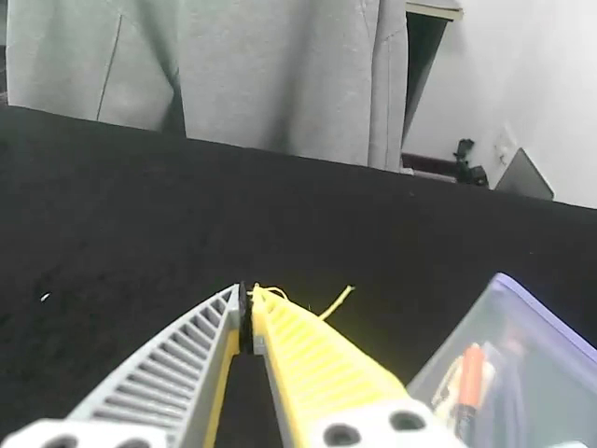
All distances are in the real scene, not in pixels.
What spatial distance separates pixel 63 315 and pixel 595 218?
1.950ft

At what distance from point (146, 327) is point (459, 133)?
169.4 cm

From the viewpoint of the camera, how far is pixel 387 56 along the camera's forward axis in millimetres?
579

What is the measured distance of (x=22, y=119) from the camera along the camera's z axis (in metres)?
0.528

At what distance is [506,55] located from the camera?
1.588 m

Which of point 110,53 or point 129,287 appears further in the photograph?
point 110,53

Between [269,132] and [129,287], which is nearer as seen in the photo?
[129,287]

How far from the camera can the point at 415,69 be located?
1665mm

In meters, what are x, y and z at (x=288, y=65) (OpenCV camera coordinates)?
(0.002, -0.213, 0.590)

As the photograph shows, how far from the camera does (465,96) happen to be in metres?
1.674

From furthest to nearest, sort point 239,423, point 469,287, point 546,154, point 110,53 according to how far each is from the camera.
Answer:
point 546,154 → point 110,53 → point 469,287 → point 239,423

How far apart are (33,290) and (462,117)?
171.2 cm

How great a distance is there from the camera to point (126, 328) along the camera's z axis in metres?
0.317

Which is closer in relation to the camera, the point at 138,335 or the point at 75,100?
the point at 138,335

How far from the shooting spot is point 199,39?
0.587m

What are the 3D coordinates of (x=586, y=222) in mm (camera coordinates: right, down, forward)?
(366, 4, 521)

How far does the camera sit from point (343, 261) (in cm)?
40.8

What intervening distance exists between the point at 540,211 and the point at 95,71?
0.610 metres

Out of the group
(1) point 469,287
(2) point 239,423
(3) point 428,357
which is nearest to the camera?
(2) point 239,423

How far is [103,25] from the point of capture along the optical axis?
0.567 metres

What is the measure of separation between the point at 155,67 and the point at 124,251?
328 mm

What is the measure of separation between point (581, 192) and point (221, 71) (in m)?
1.118

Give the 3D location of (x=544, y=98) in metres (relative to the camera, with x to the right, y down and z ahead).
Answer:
(0.862, -0.406, 1.430)
